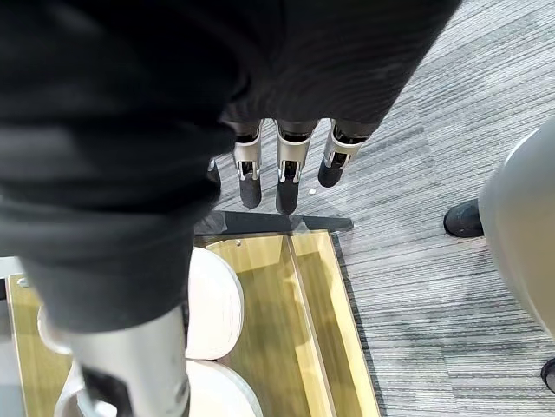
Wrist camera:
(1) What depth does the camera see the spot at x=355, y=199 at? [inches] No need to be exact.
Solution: 23 inches
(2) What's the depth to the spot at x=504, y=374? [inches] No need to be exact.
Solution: 18 inches
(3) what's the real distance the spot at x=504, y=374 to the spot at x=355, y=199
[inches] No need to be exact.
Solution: 16 inches
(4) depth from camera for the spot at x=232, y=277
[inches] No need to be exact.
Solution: 8 inches
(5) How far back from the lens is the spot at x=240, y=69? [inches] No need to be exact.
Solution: 2 inches
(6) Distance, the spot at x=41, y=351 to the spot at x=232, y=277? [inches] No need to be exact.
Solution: 10 inches
